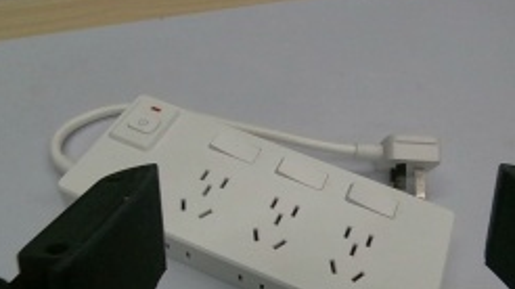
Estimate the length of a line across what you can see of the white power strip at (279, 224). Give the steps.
Actual size ~ 21.1 cm
Edges: (88, 150), (439, 287)
Apparent size = sqrt((439 - 88)**2 + (287 - 150)**2) = 377 px
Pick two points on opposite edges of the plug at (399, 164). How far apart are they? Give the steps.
Actual size ~ 3.3 cm
Edges: (379, 163), (432, 167)
Apparent size = sqrt((432 - 379)**2 + (167 - 163)**2) = 53 px
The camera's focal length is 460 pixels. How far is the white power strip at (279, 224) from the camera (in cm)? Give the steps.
Distance from the camera = focal length * actual size / apparent size = 460 * 21.1 / 377 = 25.7 cm
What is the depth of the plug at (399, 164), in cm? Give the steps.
Distance from the camera = focal length * actual size / apparent size = 460 * 3.3 / 53 = 28.6 cm
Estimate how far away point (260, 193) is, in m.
0.26
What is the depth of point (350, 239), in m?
0.25
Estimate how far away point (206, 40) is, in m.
0.38
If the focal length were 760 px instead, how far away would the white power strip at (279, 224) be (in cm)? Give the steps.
Distance from the camera = focal length * actual size / apparent size = 760 * 21.1 / 377 = 42.5 cm
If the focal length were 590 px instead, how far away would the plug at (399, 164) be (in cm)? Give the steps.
Distance from the camera = focal length * actual size / apparent size = 590 * 3.3 / 53 = 36.7 cm
